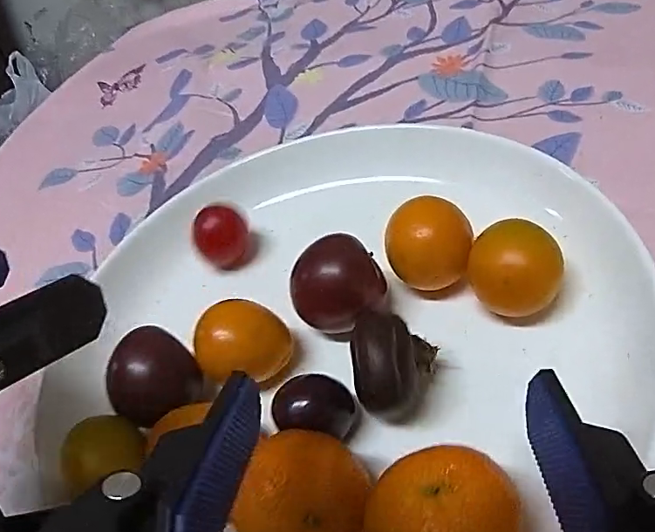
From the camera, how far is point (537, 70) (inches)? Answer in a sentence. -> Seen from the camera, point (537, 70) lies at a depth of 13.0 inches.
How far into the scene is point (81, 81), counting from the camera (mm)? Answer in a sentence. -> Relative to the camera, point (81, 81) sits at a depth of 564 millimetres.
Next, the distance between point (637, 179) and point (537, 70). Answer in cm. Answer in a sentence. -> The Euclidean distance from point (637, 179) to point (537, 70) measures 12.9 centimetres.
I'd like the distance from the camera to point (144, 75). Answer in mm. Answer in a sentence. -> The z-distance from the camera to point (144, 75) is 515 millimetres.
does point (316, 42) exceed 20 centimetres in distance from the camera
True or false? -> true
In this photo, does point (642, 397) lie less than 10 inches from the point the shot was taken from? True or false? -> true
